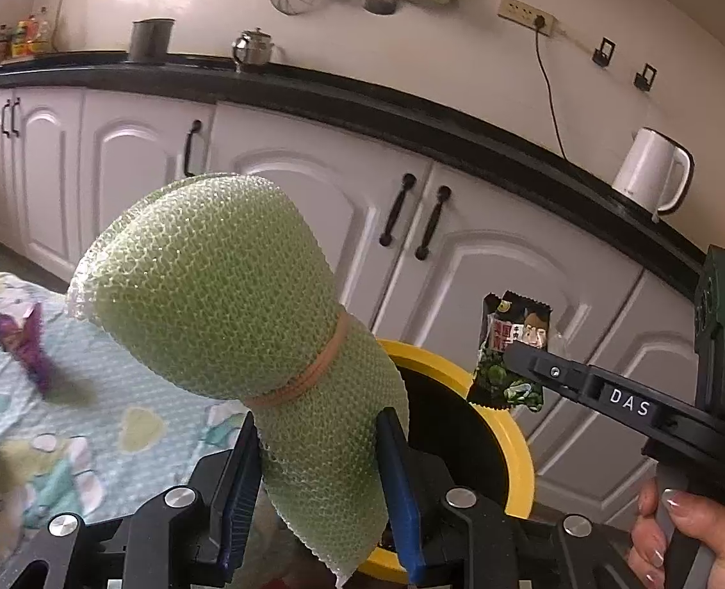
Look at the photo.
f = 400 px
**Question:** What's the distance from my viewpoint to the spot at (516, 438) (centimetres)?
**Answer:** ~38.0 cm.

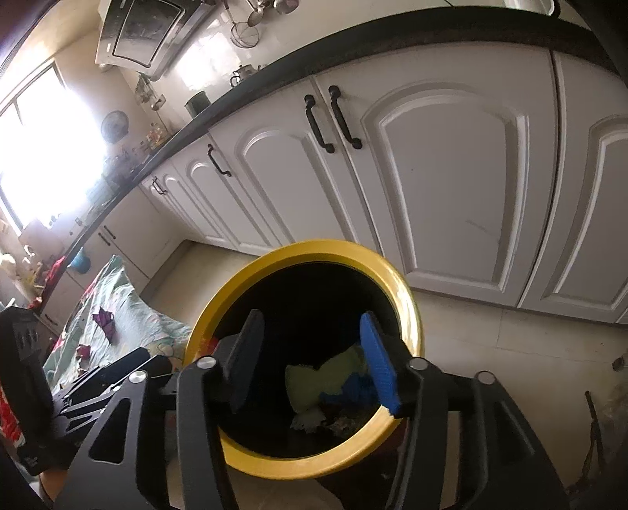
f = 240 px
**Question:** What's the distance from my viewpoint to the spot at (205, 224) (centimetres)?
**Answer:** ~118.2 cm.

